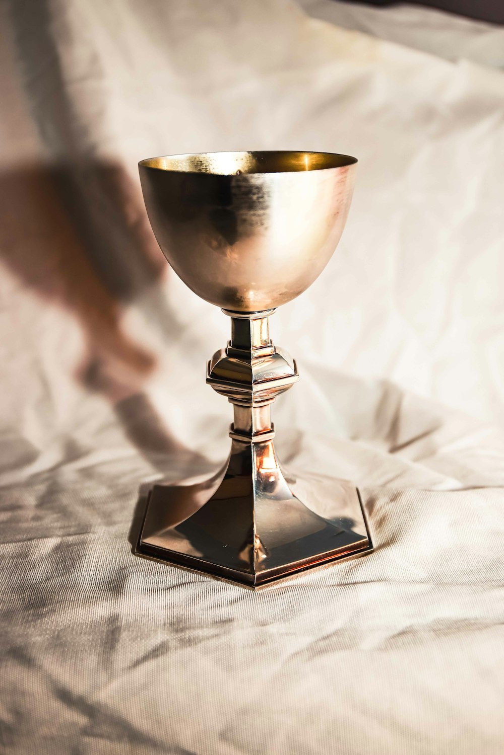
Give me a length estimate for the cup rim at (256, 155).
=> about 9.6 cm
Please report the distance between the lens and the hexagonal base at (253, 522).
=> about 46.4 cm
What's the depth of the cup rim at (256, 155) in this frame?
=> about 48.1 cm
